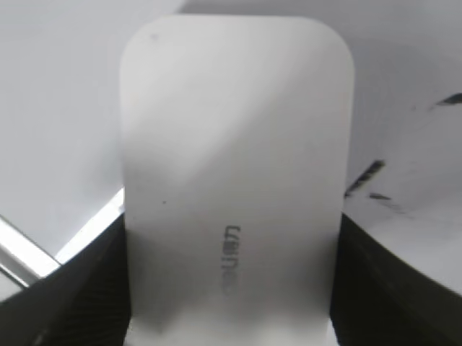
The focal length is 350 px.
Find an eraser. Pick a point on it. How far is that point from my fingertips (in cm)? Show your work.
Where the fingertips would meet: at (229, 234), depth ≈ 12.1 cm
Eraser: at (231, 145), depth ≈ 9.4 cm
Forward = object depth - fingertip depth = 9.4 - 12.1 = -2.7 cm
Right of the fingertips ≈ 0.1 cm
Down from the fingertips ≈ -2.9 cm
Distance = √(forward² + right² + down²) = √((-2.7)² + 0.1² + (-2.9)²) = 4.0 cm
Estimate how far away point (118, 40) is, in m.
0.125
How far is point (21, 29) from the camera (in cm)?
12.7
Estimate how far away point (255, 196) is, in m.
0.096
